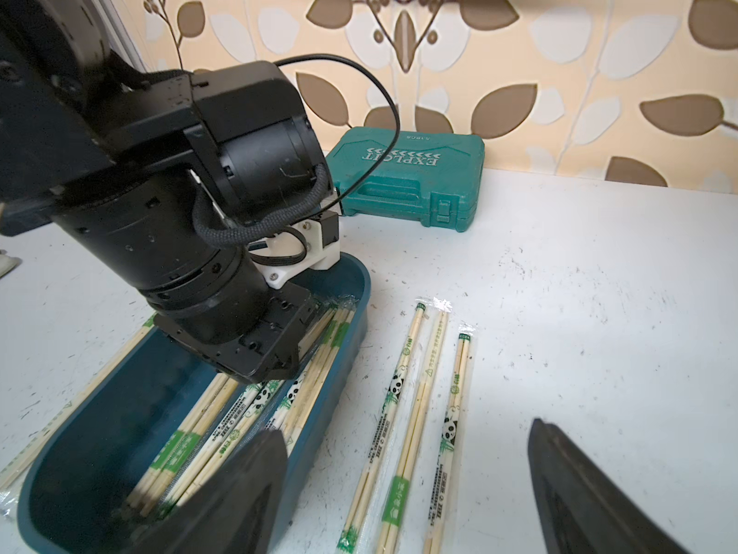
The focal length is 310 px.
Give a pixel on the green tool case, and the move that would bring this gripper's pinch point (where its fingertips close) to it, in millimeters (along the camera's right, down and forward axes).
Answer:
[407,177], offset (47, -184, 345)

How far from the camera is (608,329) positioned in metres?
0.30

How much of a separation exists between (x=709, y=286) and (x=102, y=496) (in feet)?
1.99

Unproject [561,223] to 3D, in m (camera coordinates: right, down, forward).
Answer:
(0.278, -0.072, 0.418)

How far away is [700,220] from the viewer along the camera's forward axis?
1.283 feet

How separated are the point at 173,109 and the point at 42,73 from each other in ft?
0.12

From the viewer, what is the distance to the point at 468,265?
38.4 centimetres

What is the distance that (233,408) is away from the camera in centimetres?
29.1

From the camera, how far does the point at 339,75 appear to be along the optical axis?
573mm

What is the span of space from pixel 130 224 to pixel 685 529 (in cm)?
37.2

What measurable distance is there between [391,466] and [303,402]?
0.09 metres

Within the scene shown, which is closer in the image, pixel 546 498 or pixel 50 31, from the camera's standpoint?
pixel 546 498

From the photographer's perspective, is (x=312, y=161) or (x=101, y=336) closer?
(x=312, y=161)

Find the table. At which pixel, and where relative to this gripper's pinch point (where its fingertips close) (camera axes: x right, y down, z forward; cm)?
[622,312], offset (26.5, -1.4, 21.4)

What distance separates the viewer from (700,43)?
358mm

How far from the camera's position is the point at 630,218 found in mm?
410

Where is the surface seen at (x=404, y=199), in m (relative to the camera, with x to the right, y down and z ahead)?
(0.054, -0.105, 0.442)

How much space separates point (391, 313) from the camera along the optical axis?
1.137 ft

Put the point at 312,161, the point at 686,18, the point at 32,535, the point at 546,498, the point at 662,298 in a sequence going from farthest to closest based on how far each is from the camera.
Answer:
the point at 686,18, the point at 662,298, the point at 32,535, the point at 312,161, the point at 546,498
